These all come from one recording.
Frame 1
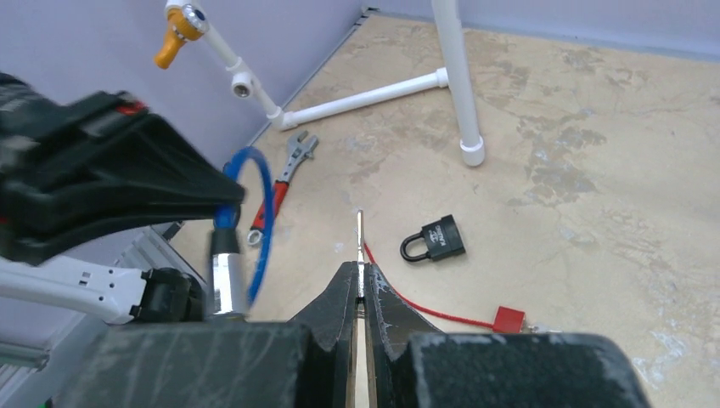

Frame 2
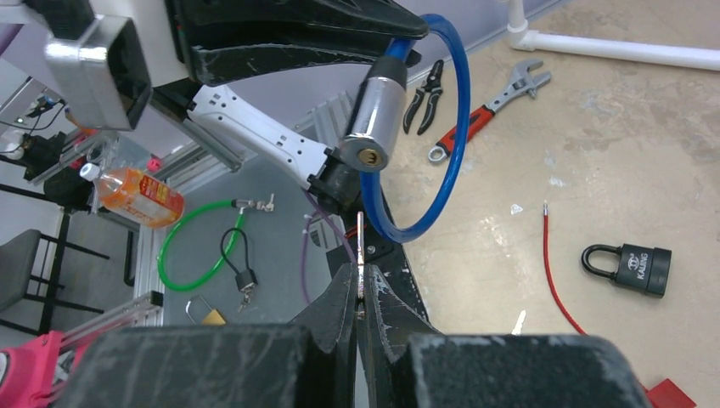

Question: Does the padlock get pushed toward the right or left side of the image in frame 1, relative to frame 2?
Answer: left

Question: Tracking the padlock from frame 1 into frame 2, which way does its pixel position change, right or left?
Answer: right

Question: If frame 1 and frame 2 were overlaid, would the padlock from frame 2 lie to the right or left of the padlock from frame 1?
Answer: right

